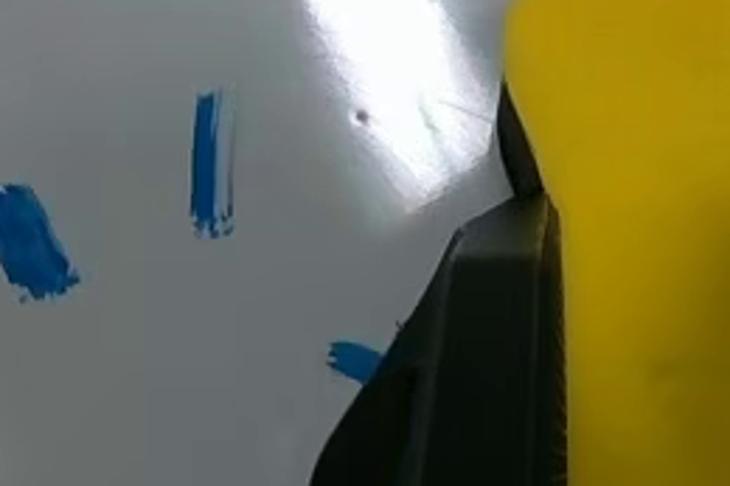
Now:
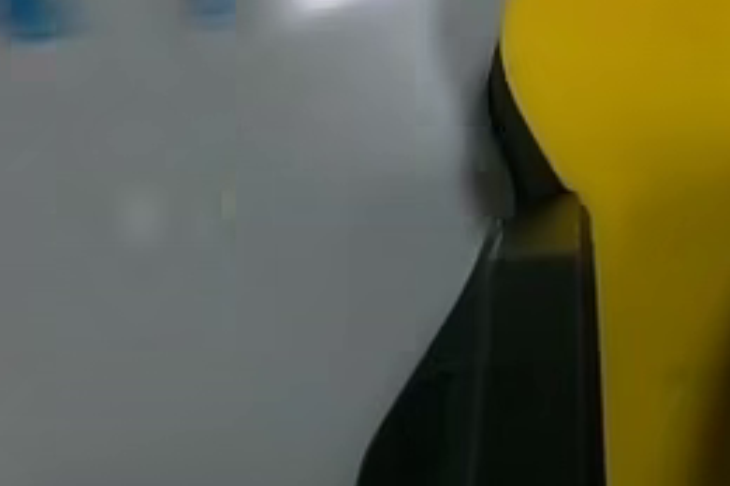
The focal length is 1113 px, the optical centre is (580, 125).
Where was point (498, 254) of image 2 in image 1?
on the gripper
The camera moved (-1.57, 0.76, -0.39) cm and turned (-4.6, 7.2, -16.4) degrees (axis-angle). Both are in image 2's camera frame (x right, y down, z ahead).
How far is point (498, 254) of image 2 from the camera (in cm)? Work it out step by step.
In image 1: it moves with the camera, so can't triangulate
Depth: about 8.2 cm
